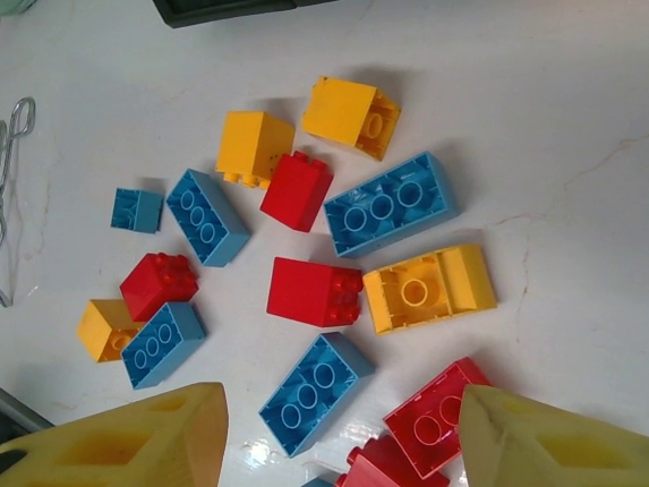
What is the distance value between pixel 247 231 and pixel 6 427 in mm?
355

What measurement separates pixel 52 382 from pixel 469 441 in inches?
17.66

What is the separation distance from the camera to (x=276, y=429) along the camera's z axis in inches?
9.65

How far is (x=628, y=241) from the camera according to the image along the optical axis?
18.2 cm

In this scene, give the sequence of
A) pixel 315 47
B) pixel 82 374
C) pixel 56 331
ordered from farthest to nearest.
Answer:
pixel 56 331
pixel 82 374
pixel 315 47

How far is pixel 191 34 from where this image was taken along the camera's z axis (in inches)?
14.15

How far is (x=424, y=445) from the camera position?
20.2 centimetres

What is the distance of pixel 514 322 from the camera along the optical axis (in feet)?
0.667

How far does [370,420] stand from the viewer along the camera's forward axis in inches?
9.38

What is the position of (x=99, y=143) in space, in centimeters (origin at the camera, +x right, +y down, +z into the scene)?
(-20.9, -9.3, 41.8)

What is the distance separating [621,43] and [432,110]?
0.289 ft

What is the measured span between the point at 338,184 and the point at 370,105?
0.166ft

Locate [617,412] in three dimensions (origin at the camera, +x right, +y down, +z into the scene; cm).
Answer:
(12.1, 7.0, 17.8)

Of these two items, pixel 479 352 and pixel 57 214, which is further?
pixel 57 214

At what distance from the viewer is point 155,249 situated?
35.5cm

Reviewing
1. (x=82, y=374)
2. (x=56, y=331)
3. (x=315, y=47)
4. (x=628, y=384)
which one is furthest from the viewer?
(x=56, y=331)

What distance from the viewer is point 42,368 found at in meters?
0.433

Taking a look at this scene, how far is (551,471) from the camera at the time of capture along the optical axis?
0.059 m

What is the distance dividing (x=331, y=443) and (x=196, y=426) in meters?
0.193

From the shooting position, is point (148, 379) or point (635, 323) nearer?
point (635, 323)

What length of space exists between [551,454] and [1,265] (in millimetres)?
591

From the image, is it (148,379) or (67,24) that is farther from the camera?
(67,24)

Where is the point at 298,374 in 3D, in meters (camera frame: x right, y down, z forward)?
(-0.014, 0.072, 0.246)
